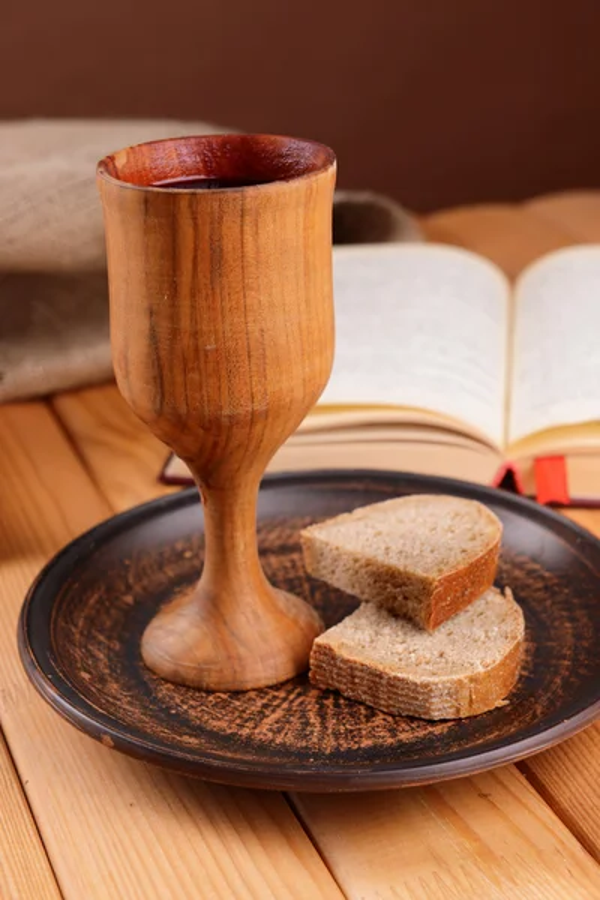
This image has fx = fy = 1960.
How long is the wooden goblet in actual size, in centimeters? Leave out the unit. 16.4
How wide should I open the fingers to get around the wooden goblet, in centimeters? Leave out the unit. 6.4
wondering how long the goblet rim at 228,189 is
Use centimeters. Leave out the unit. 7.1
